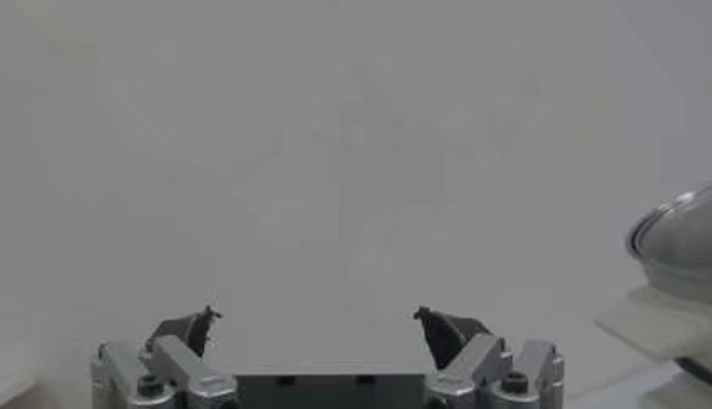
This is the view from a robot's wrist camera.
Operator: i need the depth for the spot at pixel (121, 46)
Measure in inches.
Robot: 24.9 in
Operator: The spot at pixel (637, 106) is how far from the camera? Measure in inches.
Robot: 24.9 in
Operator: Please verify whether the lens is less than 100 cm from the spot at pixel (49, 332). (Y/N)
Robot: Y
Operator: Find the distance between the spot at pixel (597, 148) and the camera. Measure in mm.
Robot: 640 mm
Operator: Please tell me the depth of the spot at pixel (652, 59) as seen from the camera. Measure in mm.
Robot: 626 mm
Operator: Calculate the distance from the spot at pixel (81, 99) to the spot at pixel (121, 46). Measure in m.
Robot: 0.084 m
